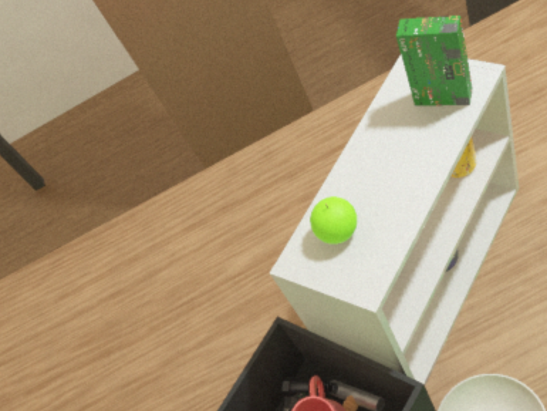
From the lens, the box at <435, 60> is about 4 ft away.
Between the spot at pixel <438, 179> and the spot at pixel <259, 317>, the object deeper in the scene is the spot at pixel <259, 317>.
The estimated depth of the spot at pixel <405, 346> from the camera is 4 ft.
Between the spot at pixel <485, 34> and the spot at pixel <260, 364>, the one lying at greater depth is the spot at pixel <485, 34>.
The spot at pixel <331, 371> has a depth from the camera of 5 ft.
